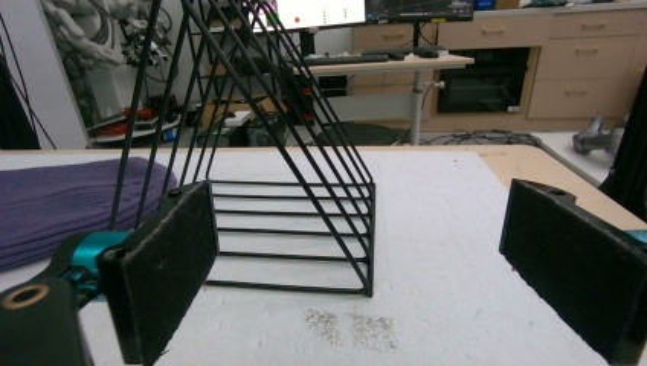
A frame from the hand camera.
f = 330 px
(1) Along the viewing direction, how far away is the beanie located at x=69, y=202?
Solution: 30.7cm.
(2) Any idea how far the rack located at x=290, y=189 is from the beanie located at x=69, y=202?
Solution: 20.8cm.
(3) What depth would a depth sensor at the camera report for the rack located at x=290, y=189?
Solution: 35.3cm.
